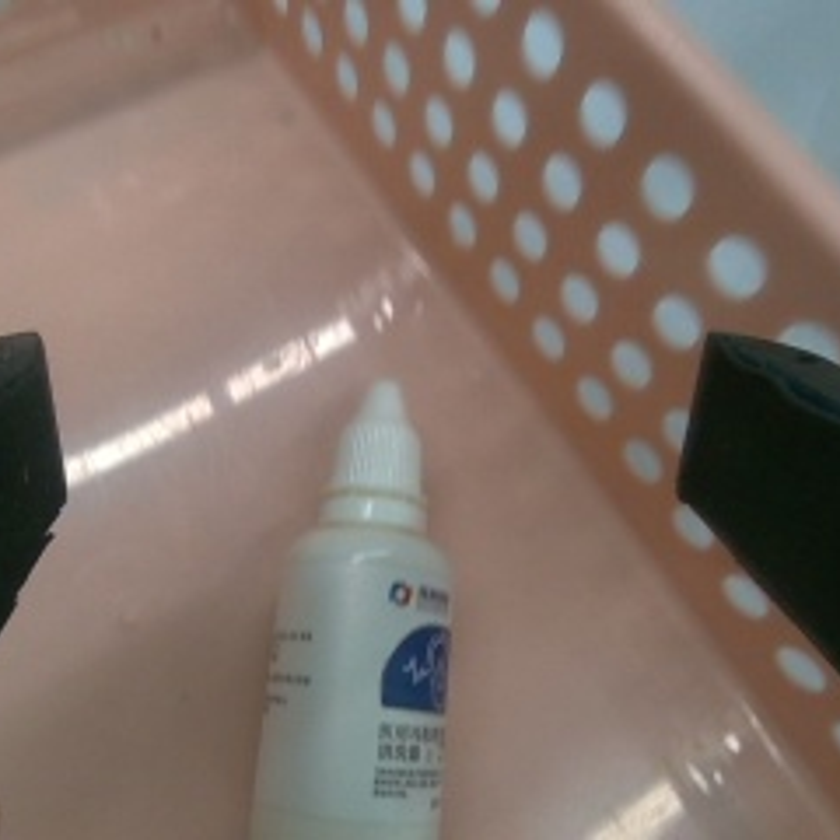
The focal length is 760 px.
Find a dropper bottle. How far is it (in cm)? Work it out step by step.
Pixel: (372, 645)
Edges: (279, 606), (450, 618)
Apparent size = sqrt((450 - 279)**2 + (618 - 606)**2) = 171 px
Actual size ~ 2.9 cm
Depth = focal length * actual size / apparent size = 760 * 2.9 / 171 = 12.9 cm
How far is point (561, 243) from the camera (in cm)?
13.4
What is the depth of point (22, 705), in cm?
14.2
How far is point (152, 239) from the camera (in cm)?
17.4
